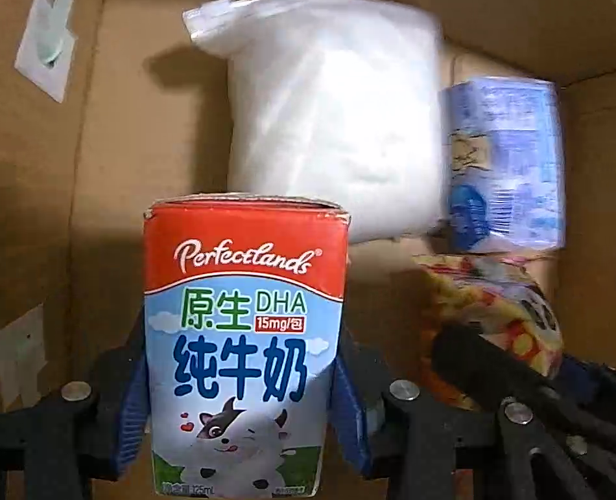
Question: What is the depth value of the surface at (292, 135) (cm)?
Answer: That's 15.2 cm.

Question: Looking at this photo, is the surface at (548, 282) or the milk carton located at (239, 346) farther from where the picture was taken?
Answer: Probably the surface at (548, 282).

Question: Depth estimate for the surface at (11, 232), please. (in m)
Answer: Approximately 0.114 m.

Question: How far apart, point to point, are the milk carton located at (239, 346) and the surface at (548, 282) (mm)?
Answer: Looks like 275 mm.

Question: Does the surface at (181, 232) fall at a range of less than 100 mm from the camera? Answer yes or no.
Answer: yes

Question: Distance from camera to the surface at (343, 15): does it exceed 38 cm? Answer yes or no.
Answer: no

